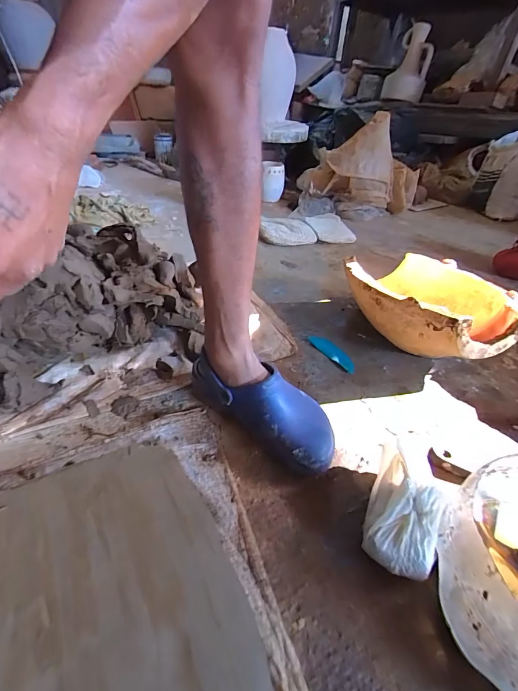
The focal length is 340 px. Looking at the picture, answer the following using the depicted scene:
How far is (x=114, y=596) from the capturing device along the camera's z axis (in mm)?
313

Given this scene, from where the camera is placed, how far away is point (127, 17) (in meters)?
0.21

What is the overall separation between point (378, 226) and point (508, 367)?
2.829ft

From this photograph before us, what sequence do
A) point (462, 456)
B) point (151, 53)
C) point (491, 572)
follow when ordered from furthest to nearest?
point (462, 456) → point (491, 572) → point (151, 53)

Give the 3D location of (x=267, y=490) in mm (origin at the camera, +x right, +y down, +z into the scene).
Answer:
(11, 197, 458)

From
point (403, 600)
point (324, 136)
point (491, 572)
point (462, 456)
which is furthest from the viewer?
point (324, 136)

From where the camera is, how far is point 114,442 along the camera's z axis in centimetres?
48.5

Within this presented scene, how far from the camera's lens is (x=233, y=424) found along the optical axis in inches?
20.76

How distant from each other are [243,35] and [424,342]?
0.51 meters

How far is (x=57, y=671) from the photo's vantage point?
0.27 m

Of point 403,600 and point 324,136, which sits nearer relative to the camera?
point 403,600

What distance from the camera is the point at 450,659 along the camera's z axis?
1.095ft

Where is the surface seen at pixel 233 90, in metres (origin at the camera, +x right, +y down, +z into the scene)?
(-0.025, -0.249, 0.330)

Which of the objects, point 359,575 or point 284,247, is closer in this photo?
point 359,575

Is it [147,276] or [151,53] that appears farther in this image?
[147,276]

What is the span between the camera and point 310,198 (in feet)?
4.54

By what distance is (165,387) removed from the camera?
58.2cm

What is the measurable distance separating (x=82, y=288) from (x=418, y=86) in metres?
2.50

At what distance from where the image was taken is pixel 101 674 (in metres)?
0.28

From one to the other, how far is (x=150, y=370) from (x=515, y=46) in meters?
2.57

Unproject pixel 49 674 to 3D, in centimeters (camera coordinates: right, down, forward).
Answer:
(-16.9, 26.5, 27.1)

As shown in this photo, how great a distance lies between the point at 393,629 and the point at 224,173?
517 millimetres

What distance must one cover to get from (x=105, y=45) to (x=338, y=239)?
105.4 centimetres
